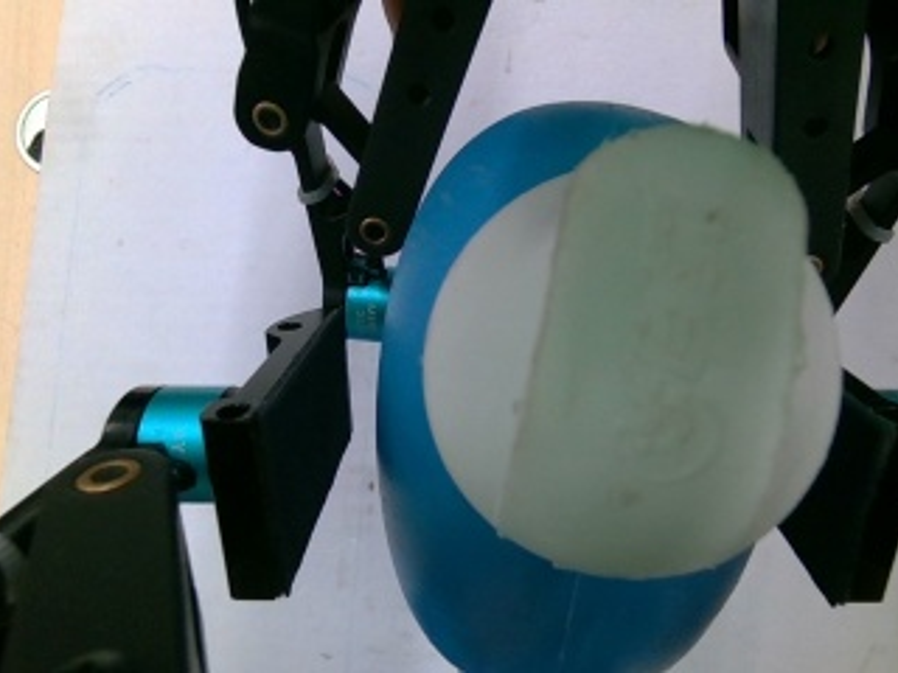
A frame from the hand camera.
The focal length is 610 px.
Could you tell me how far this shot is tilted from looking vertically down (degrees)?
6 deg
